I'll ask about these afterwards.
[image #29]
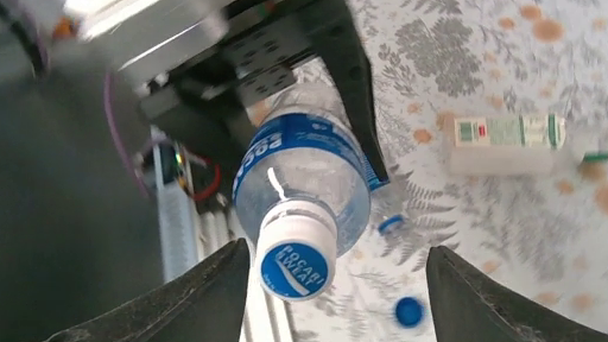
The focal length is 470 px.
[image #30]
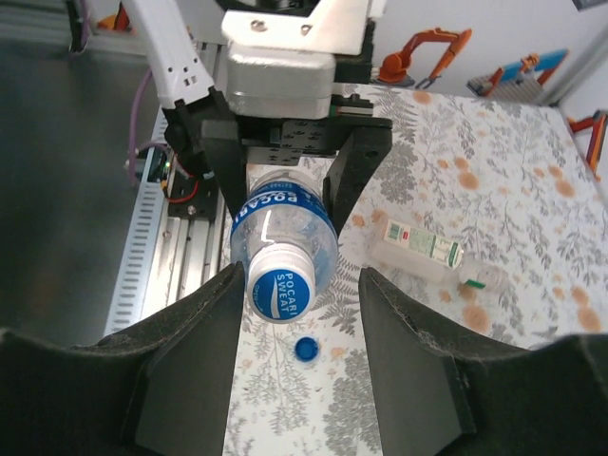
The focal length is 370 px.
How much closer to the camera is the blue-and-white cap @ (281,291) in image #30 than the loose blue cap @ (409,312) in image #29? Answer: 32.6 centimeters
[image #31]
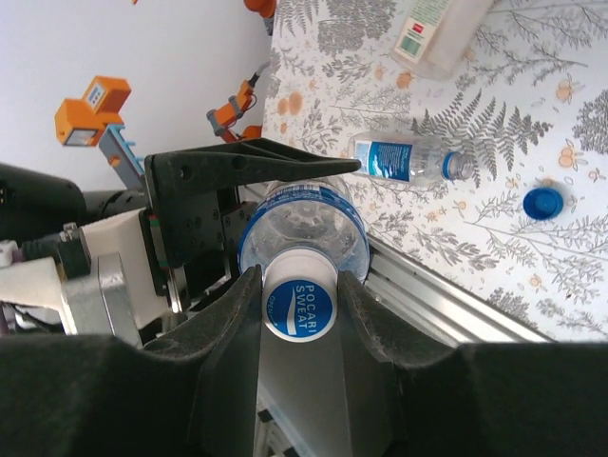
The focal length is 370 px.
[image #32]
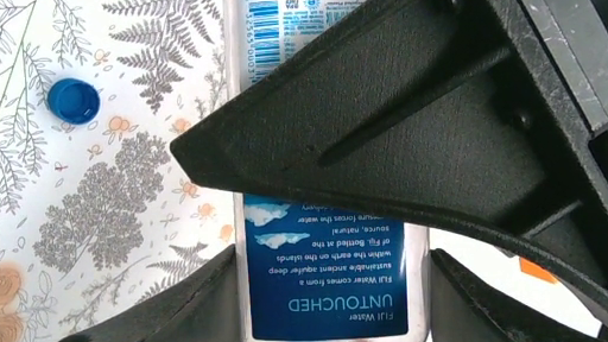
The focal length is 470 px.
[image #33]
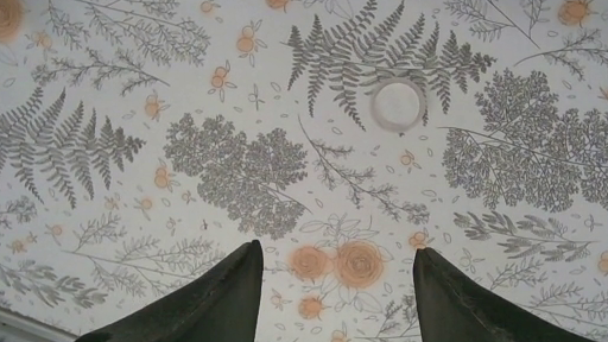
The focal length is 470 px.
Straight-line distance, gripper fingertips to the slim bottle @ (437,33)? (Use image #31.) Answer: 32.5 centimeters
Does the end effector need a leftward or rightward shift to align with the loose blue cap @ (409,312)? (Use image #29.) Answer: right
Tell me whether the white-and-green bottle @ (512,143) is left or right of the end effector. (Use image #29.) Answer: right
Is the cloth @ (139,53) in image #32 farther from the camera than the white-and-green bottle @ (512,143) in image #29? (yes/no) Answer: no
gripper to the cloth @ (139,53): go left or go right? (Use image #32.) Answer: left
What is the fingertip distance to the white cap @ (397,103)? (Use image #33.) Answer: 23.4 centimeters
